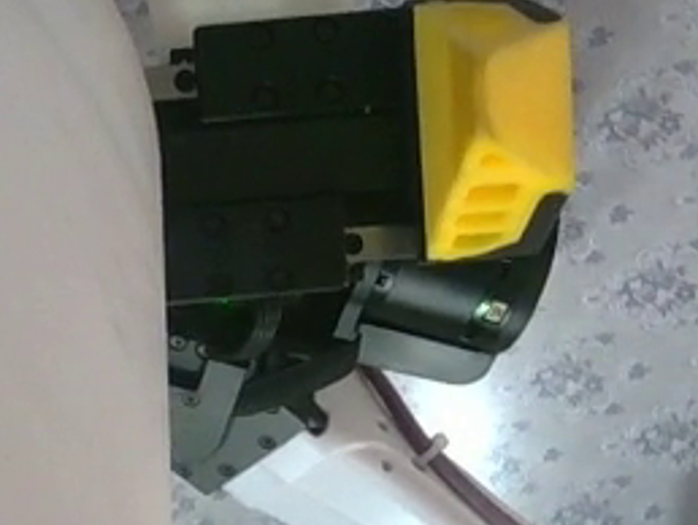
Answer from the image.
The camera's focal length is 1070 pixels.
<question>Which lies at the greater depth: the point at 307,120 or the point at 453,393?
a. the point at 453,393 b. the point at 307,120</question>
<answer>a</answer>
<question>What is the distance between the camera and the point at 347,312?
a. 0.725 m b. 0.376 m</question>
<answer>b</answer>
<question>Okay, the point at 334,247 versus the point at 442,304: which one's closer to the camera?
a. the point at 442,304 b. the point at 334,247</question>
<answer>b</answer>
<question>Tell me the distance from the viewpoint to the point at 423,36.
a. 0.118 m b. 0.082 m c. 0.169 m d. 0.242 m</question>
<answer>d</answer>
<question>How far away from the viewer does the point at 223,207 sit?
a. 0.572 m b. 0.270 m</question>
<answer>b</answer>
<question>Give an estimate of the distance between the point at 307,120 and the point at 453,393.
a. 4.666 m b. 2.294 m c. 1.128 m d. 0.554 m</question>
<answer>d</answer>
